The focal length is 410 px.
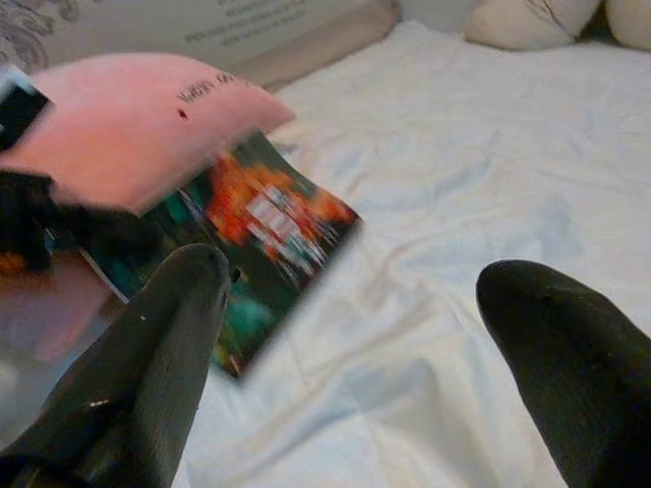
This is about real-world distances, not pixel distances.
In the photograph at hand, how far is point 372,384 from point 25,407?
247mm

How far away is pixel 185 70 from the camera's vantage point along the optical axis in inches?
17.17

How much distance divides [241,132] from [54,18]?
0.961 feet

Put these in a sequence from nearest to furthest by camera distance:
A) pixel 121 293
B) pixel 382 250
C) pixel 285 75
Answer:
pixel 121 293
pixel 382 250
pixel 285 75

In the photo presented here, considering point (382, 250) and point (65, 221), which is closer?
point (65, 221)

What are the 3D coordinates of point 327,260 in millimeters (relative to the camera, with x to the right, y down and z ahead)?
(2, 17, 360)

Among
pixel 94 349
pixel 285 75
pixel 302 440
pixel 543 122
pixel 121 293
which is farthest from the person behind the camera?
pixel 285 75

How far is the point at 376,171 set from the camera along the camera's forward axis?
491 millimetres

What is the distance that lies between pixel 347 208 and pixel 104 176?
217 mm

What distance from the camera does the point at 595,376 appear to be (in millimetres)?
64

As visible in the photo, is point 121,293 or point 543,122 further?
point 543,122

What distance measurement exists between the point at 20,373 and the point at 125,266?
4.46 inches

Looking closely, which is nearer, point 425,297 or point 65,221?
point 65,221

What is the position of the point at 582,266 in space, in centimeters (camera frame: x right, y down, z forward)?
(21.7, 2.1, 34.7)

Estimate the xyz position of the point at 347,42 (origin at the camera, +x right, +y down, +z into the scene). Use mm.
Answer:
(54, -469, 972)

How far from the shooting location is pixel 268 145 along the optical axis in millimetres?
463

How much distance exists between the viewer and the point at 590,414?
0.219 ft

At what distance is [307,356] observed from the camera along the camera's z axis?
0.284 meters

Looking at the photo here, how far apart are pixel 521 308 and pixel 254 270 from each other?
279 mm

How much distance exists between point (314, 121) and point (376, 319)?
0.415 meters

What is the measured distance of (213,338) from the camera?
93mm

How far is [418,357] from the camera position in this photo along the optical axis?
267 mm

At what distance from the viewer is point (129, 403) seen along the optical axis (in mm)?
56
